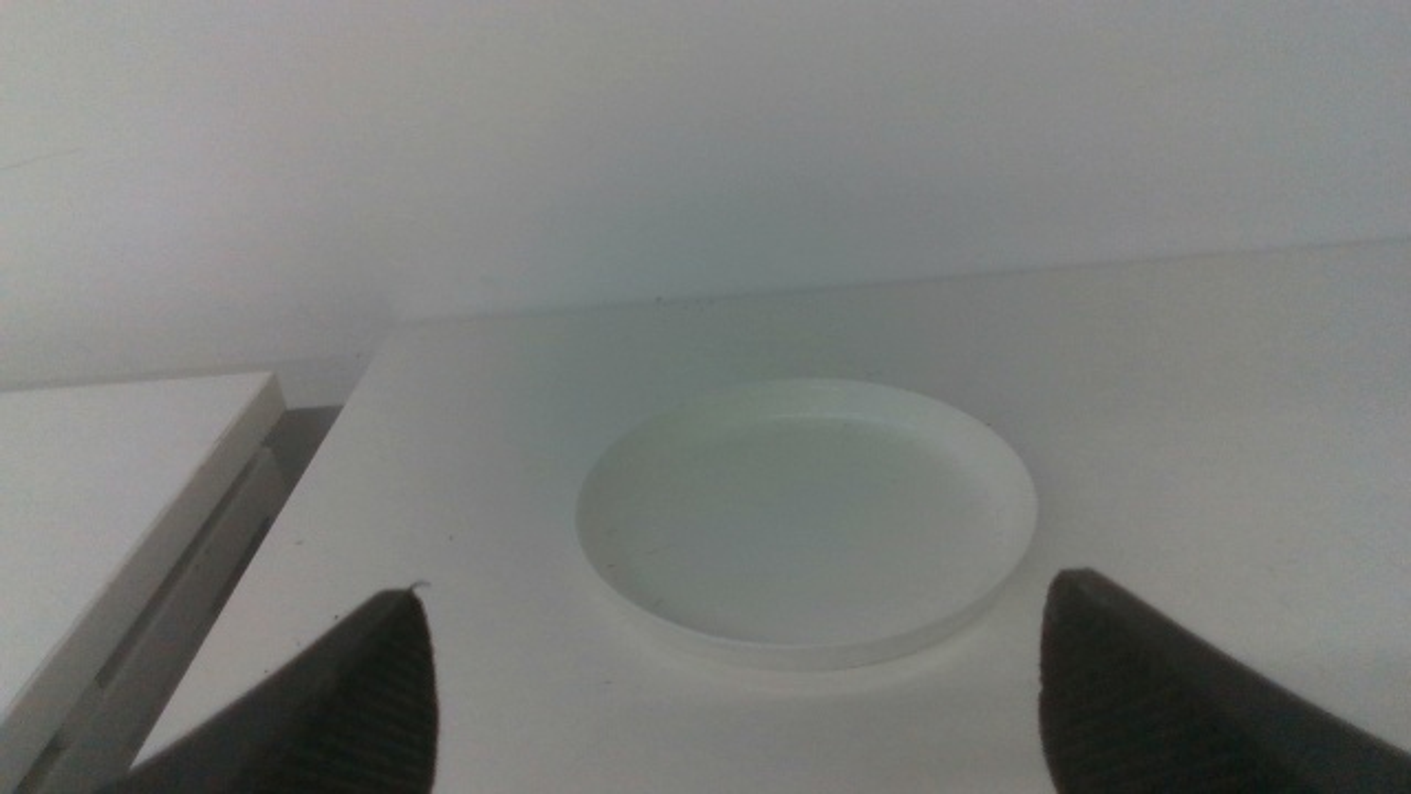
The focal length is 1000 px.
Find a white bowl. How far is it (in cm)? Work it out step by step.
Location: (805, 519)
Endpoints: (591, 472), (1023, 556)
Size in the image = √((1023 − 591)² + (556 − 472)²) = 440 px
Actual size ≈ 18.1 cm
Distance = focal length × actual size ÷ size in the image = 1000 × 18.1 ÷ 440 = 41.1 cm
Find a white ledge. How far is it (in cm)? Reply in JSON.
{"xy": [111, 477], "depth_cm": 48.8}
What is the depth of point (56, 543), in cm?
44.0
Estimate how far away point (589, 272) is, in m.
0.625
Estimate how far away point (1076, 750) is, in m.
0.109
